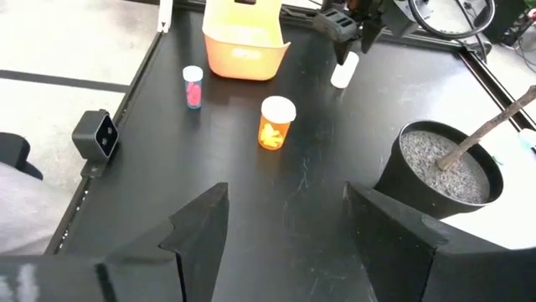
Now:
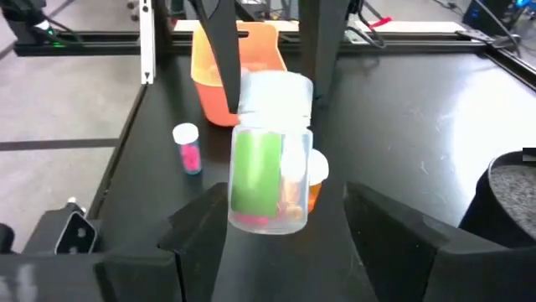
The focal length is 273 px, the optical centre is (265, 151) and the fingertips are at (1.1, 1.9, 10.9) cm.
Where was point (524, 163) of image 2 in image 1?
[433, 131]
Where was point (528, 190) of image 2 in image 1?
[428, 148]
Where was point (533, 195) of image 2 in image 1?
[429, 151]
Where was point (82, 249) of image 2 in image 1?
[109, 143]
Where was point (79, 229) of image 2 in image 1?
[108, 127]
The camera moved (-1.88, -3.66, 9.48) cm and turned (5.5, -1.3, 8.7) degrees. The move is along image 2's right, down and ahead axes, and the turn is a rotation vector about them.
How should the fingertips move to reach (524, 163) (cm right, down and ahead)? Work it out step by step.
In image 1: (433, 131)
Lens distortion: small
With the camera's turn undone = (433, 131) rotated by (-5.5, 1.3, -8.7) degrees = (437, 131)
Disparity in x = 437 - 524 = -87 px
Pixels from centre = 437 - 265 = 172 px
Depth = (focal length * move right - pixels from centre * move ahead) / disparity = (273 * (-1.88) - 172 * 9.48) / (-87) = (-513.24 - 1630.56) / (-87) = -2143.8 / (-87) = 24.6 cm
Right of the camera ≈ 23.8 cm
Down from the camera ≈ 1.1 cm
From the fingertips = (right, down, depth) - fingertips = (23.8, 1.1, 24.6) - (1.1, 1.9, 10.9) = (22.7, -0.8, 13.7) cm
Would the fingertips close on that exact spot? no
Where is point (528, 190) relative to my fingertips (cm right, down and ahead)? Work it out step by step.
In image 1: (428, 148)
Lens distortion: small
With the camera's turn undone = (428, 148) rotated by (-5.5, 1.3, -8.7) degrees = (436, 149)
Disparity in x = 436 - 528 = -92 px
Pixels from centre = 436 - 265 = 171 px
Depth = (focal length * move right - pixels from centre * move ahead) / disparity = (273 * (-1.88) - 171 * 9.48) / (-92) = (-513.24 - 1621.08) / (-92) = -2134.32 / (-92) = 23.2 cm
Right of the camera ≈ 22.8 cm
Down from the camera ≈ 3.4 cm
From the fingertips = (right, down, depth) - fingertips = (22.8, 3.4, 23.2) - (1.1, 1.9, 10.9) = (21.7, 1.5, 12.3) cm
Would the fingertips close on that exact spot? no
